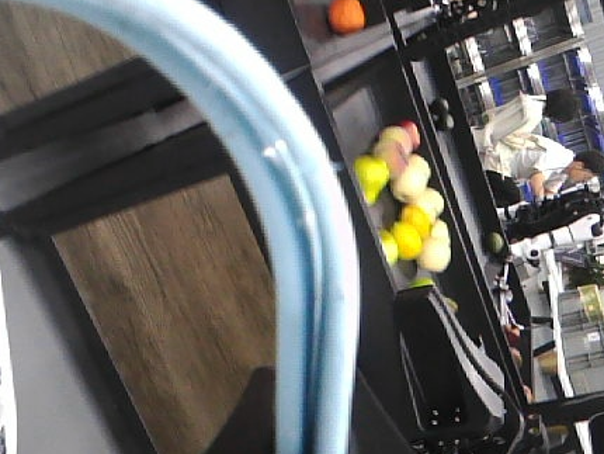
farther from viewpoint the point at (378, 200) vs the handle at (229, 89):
The point at (378, 200)
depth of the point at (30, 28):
1.21 metres
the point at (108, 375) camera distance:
1.39 metres
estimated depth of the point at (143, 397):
1.39 metres
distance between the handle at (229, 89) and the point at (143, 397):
1.38 metres
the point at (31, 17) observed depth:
1.20 metres
